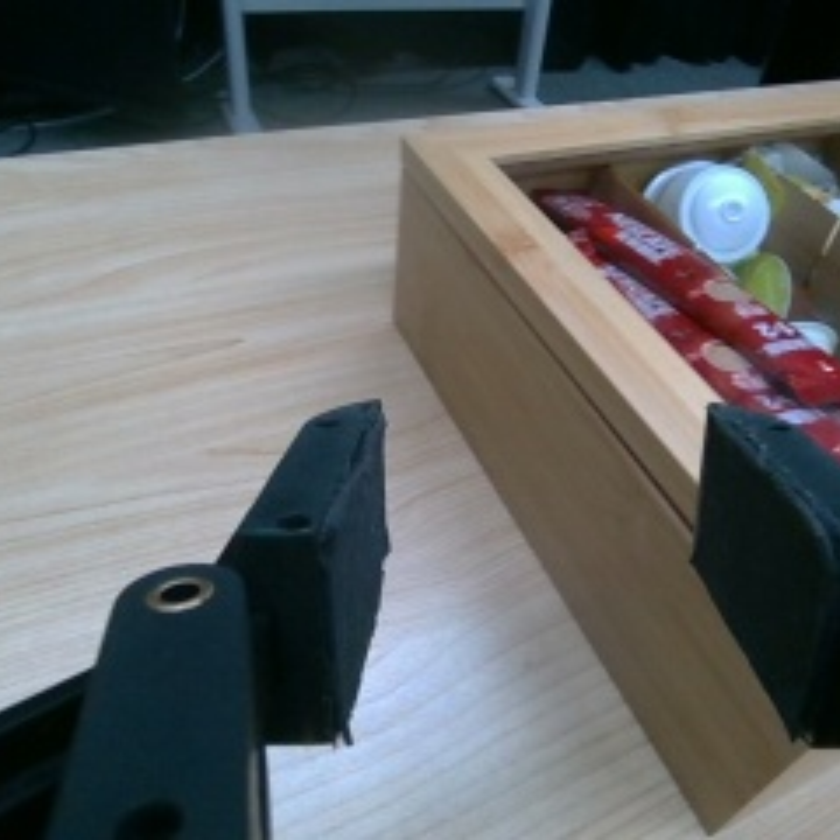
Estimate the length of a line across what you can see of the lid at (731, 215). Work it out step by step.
Real size ~ 3.6 cm
Edge pixels: (695, 179), (759, 243)
Size in pixels = sqrt((759 - 695)**2 + (243 - 179)**2) = 91 px
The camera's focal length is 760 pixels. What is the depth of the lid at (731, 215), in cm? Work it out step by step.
Distance = focal length * real size / size in pixels = 760 * 3.6 / 91 = 30.1 cm
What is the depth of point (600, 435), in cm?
20.3
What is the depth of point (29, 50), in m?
1.450
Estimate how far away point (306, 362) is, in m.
0.310
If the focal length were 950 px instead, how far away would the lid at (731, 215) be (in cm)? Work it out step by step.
Distance = focal length * real size / size in pixels = 950 * 3.6 / 91 = 37.6 cm
